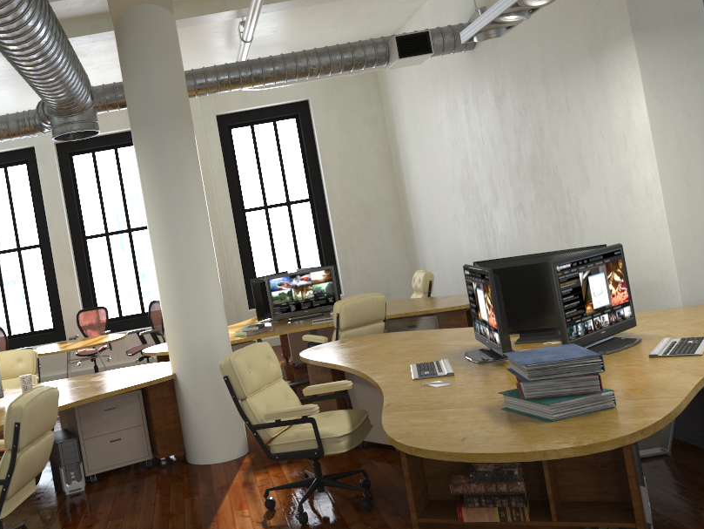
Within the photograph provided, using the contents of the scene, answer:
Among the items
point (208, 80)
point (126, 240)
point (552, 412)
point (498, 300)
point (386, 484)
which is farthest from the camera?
point (126, 240)

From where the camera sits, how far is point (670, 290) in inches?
262

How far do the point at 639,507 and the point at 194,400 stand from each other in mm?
3679

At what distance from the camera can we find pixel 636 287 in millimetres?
7083

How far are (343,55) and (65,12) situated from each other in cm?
311

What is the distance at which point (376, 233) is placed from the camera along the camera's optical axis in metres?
13.2

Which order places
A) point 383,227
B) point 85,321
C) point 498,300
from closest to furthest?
point 498,300
point 85,321
point 383,227

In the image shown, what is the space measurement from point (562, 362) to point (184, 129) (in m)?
3.72

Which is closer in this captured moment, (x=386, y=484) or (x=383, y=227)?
(x=386, y=484)

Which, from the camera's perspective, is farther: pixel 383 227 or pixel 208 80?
pixel 383 227

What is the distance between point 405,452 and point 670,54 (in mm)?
4478

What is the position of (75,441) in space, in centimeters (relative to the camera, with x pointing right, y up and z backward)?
(-212, -138, -572)

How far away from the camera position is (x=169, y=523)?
4806 mm

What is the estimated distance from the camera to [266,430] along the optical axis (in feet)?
15.2

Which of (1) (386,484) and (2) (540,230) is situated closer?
(1) (386,484)

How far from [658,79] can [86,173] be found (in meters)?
14.8

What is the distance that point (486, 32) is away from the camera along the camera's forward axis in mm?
5853

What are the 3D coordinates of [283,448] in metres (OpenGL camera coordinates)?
(-0.41, -1.08, -4.60)

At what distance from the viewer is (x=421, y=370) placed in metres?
4.78

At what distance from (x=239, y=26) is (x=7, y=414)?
6831 millimetres

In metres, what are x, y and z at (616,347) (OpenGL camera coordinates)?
(1.42, -0.45, -4.70)

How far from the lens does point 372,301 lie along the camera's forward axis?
7.70 m

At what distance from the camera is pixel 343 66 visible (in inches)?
350
